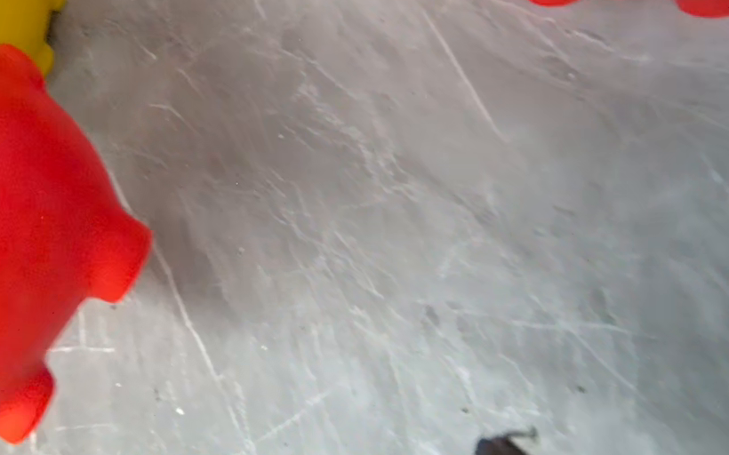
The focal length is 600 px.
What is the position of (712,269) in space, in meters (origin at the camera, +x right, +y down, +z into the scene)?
(0.098, 0.009, 0.224)

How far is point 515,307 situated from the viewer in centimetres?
23.6

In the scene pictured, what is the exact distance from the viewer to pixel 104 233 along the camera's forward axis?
173 millimetres

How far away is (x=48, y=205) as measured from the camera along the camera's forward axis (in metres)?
0.156

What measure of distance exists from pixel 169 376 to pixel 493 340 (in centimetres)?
13.3

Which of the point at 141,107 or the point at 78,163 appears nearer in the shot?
the point at 78,163

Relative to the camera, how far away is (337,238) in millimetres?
260

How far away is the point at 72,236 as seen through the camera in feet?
0.537

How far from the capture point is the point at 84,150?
0.574 ft

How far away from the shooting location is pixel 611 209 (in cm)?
23.5

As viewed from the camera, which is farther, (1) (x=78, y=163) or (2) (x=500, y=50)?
(2) (x=500, y=50)

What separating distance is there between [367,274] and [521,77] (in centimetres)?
9.2

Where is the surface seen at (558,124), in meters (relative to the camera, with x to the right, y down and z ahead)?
(0.066, -0.036, 0.246)

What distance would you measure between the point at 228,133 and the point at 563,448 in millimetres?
172

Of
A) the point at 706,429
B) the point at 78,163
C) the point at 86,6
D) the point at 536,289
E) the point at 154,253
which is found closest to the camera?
the point at 78,163

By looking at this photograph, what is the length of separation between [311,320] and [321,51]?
0.381 ft

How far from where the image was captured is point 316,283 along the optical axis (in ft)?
0.846

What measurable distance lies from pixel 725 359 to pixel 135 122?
25.4cm

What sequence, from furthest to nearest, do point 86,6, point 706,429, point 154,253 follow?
1. point 86,6
2. point 154,253
3. point 706,429

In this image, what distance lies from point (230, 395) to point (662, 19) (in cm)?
20.7

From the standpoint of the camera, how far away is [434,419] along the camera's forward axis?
0.768ft

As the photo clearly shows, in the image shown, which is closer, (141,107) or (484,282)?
(484,282)

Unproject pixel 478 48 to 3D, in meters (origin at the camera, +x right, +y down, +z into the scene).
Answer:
(0.044, -0.069, 0.262)
